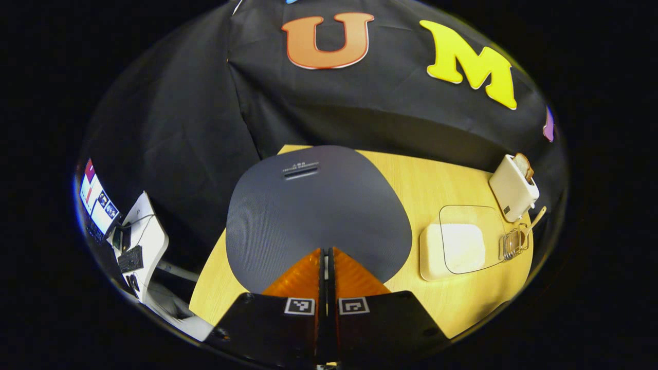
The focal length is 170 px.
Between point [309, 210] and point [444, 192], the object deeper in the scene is point [444, 192].
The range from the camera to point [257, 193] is 0.208 m.
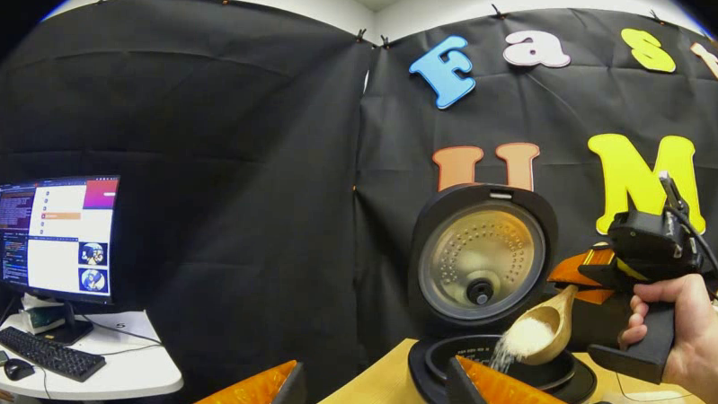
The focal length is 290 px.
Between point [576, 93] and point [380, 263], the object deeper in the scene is point [380, 263].
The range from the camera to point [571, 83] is 0.588 m.
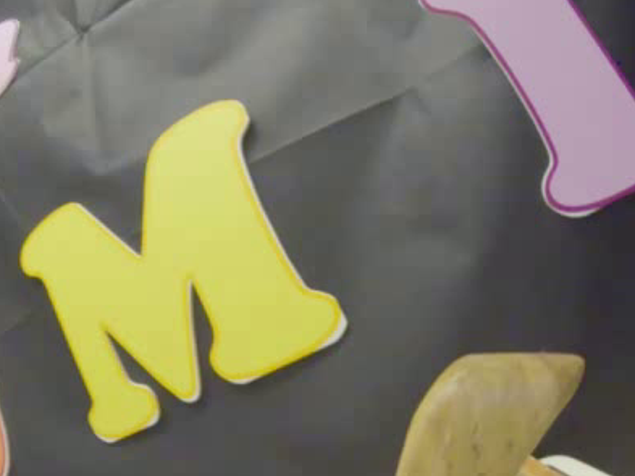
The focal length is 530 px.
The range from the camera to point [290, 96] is 0.531 m.
